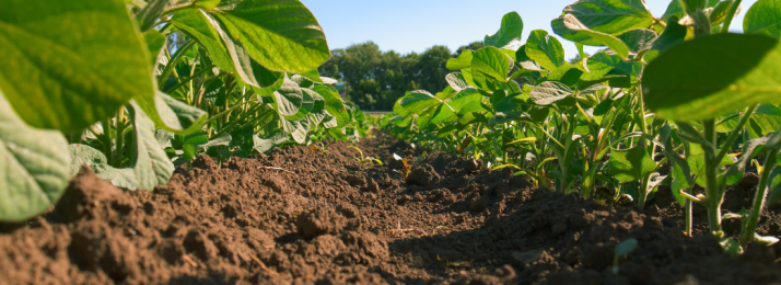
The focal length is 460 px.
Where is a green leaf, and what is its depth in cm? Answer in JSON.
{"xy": [148, 152], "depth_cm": 43.7}
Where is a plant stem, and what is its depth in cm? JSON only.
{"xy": [712, 179], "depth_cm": 43.0}
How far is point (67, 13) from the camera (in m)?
0.293
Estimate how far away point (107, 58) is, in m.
0.295
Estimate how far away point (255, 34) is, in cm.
51.8
